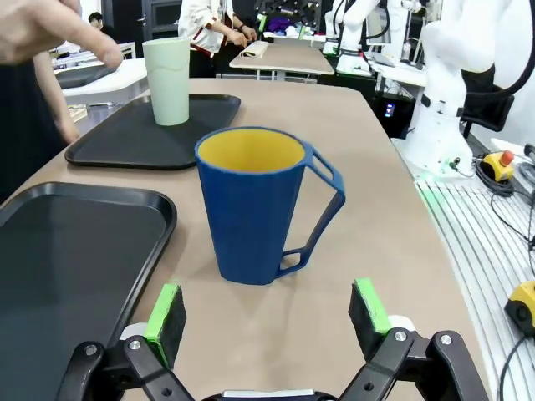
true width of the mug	101 millimetres
